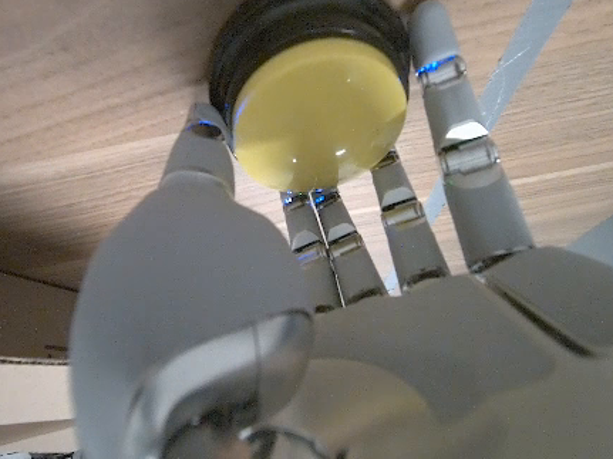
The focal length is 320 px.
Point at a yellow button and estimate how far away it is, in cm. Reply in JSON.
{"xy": [320, 104], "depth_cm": 11.3}
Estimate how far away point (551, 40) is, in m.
0.145
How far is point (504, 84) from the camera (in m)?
0.163
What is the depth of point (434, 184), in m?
0.232
